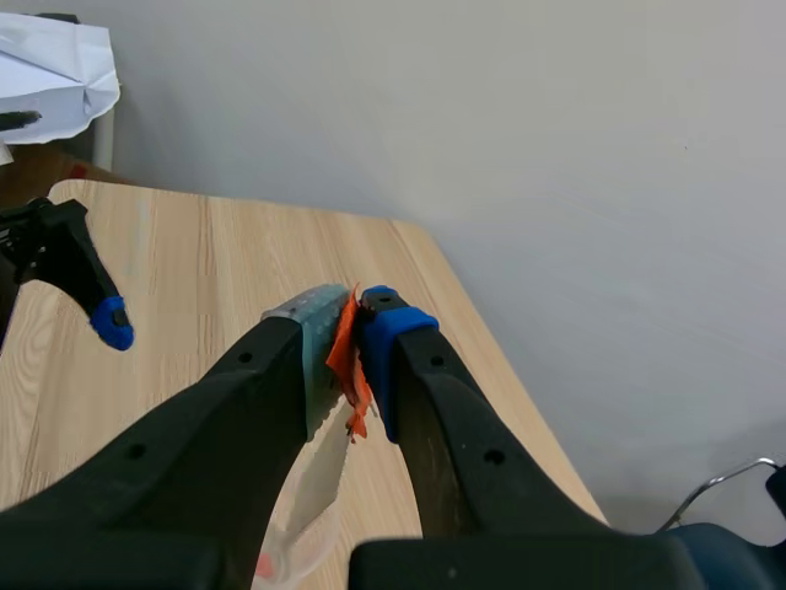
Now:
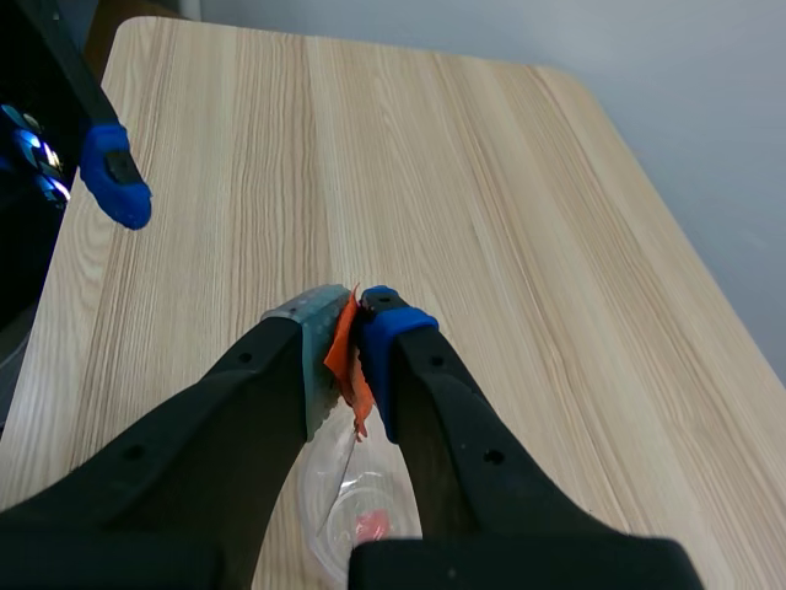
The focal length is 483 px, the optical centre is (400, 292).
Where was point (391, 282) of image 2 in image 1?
hidden
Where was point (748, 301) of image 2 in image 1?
[568, 394]
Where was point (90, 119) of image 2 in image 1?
[103, 292]
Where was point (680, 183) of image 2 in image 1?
[505, 305]
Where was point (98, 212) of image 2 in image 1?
[36, 338]
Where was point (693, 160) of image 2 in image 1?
[510, 288]
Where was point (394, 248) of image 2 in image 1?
hidden
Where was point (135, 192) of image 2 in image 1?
[127, 330]
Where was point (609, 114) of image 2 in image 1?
[447, 255]
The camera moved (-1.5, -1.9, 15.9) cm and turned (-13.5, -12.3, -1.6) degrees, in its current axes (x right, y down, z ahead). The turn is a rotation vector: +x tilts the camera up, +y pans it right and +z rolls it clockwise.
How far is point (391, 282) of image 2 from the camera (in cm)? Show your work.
In image 1: hidden, so can't triangulate
Estimated depth ≈ 39.9 cm
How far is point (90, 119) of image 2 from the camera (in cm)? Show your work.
In image 1: (103, 292)
Lens distortion: small
Corrected for the turn = (103, 292) rotated by (13.5, 12.3, 1.6) degrees = (227, 175)
Parallax in x = 227 − 90 = 137 px
Pixels from centre = 227 − 400 = -173 px
Depth = (focal length × move right − pixels from centre × move ahead) / parallax = (483 × (-1.5) − (-173) × 15.9) / 137 = (-724.5 − (-2750.7)) / 137 = 2026.2 / 137 = 14.8 cm
